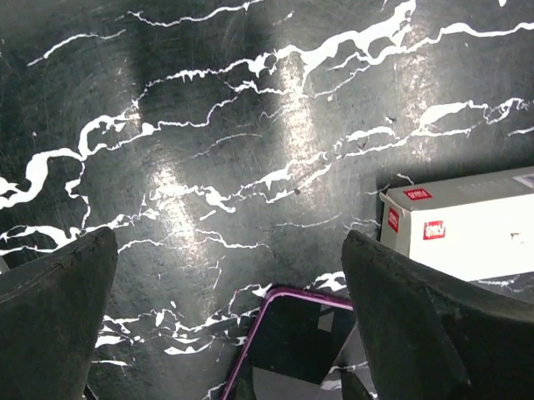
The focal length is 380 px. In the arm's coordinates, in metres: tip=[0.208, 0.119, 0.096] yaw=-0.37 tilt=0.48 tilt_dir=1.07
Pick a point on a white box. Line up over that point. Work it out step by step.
White box: pixel (496, 224)
Spot straight below the gripper: (220, 170)
Gap right in the picture: about 0.152 m
Gap up in the picture: about -0.022 m
Picture right, in the arm's axes = (cos(yaw), sin(yaw)) = (cos(-0.37), sin(-0.37)) = (0.932, -0.362)
Picture up, in the arm's axes = (-sin(yaw), cos(yaw)) = (0.362, 0.932)
Move = gap right * picture right + gap up * picture up = 0.152 * (0.932, -0.362) + (-0.022) * (0.362, 0.932) = (0.134, -0.076) m
Target = tip + move = (0.208, 0.119) + (0.134, -0.076) = (0.342, 0.043) m
Length of the move = sqrt(0.134^2 + (-0.076)^2) = 0.154 m
Lined up to begin with (within 0.02 m)? 0.154 >= 0.02, so no
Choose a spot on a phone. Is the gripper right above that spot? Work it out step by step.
Phone: pixel (301, 351)
Spot straight below the gripper: (220, 170)
Gap right in the picture: about 0.060 m
Gap up in the picture: about -0.148 m
Picture right, in the arm's axes = (cos(yaw), sin(yaw)) = (cos(-0.37), sin(-0.37)) = (0.932, -0.362)
Picture up, in the arm's axes = (-sin(yaw), cos(yaw)) = (0.362, 0.932)
Move = gap right * picture right + gap up * picture up = 0.060 * (0.932, -0.362) + (-0.148) * (0.362, 0.932) = (0.002, -0.160) m
Target = tip + move = (0.208, 0.119) + (0.002, -0.160) = (0.210, -0.041) m
Length of the move = sqrt(0.002^2 + (-0.160)^2) = 0.160 m
Lined up (within 0.02 m)? 0.160 >= 0.02, so no
